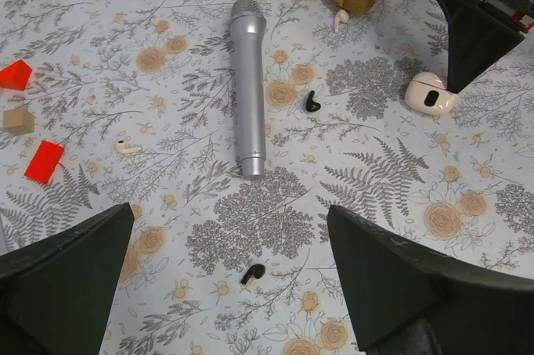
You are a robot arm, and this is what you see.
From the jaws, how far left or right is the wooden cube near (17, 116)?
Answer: 26.7 cm to the left
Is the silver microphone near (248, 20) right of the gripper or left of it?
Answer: right
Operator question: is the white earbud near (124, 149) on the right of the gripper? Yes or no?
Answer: no
